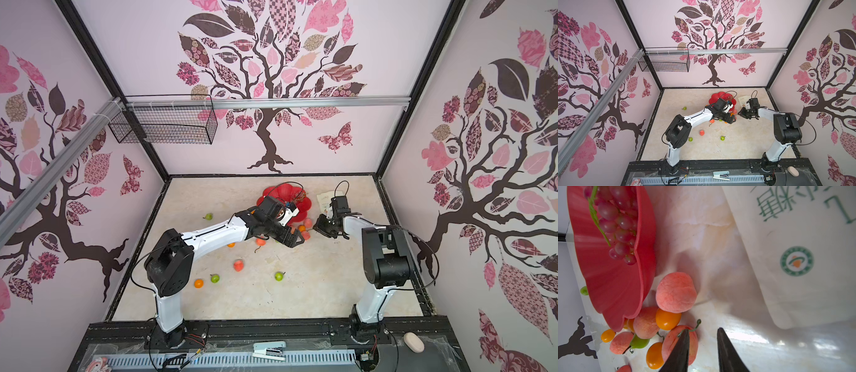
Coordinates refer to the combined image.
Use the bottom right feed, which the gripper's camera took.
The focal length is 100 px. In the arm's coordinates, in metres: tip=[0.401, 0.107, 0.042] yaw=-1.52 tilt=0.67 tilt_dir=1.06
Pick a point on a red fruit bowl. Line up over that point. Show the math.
Red fruit bowl: at (614, 282)
Where the gripper would land: (715, 318)
Error right in the picture ~ -0.221 m
Error up in the picture ~ 0.017 m
Picture right, in the arm's axes = (cos(yaw), sin(yaw)) = (cos(-1.52), sin(-1.52)) = (0.051, -0.999)
Picture up, in the arm's axes = (-sin(yaw), cos(yaw)) = (0.999, 0.051)
Move = error right * picture right + error up * picture up = -0.221 * (0.051, -0.999) + 0.017 * (0.999, 0.051) = (0.006, 0.222) m
Target = tip + move = (0.401, 0.107) + (0.006, 0.222) = (0.407, 0.329) m
Length of the move = sqrt(0.006**2 + 0.222**2) = 0.222 m
Already lined up (within 0.02 m)? 0.222 >= 0.02, so no
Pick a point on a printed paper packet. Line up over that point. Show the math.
Printed paper packet: at (799, 250)
Where the gripper would land: (715, 318)
Error right in the picture ~ 0.063 m
Error up in the picture ~ 0.068 m
Picture right, in the arm's axes = (cos(yaw), sin(yaw)) = (cos(-1.52), sin(-1.52)) = (0.051, -0.999)
Picture up, in the arm's axes = (-sin(yaw), cos(yaw)) = (0.999, 0.051)
Move = error right * picture right + error up * picture up = 0.063 * (0.051, -0.999) + 0.068 * (0.999, 0.051) = (0.071, -0.059) m
Target = tip + move = (0.401, 0.107) + (0.071, -0.059) = (0.472, 0.048) m
Length of the move = sqrt(0.071**2 + (-0.059)**2) = 0.092 m
Already lined up (within 0.02 m)? 0.092 >= 0.02, so no
